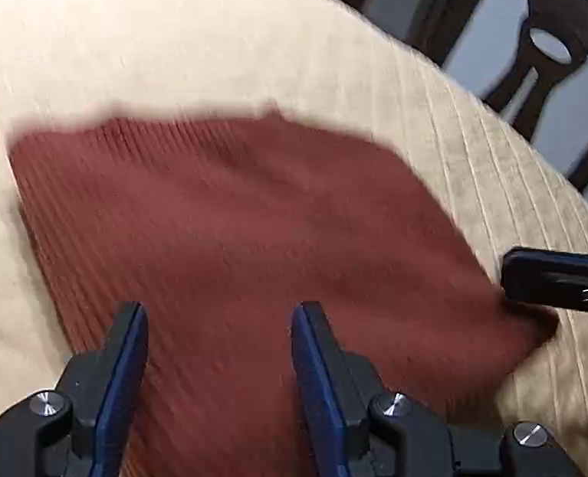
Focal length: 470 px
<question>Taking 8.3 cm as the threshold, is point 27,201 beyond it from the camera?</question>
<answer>Yes</answer>
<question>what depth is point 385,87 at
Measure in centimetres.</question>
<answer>41.8 cm</answer>
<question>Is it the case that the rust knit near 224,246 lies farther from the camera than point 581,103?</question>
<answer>No</answer>
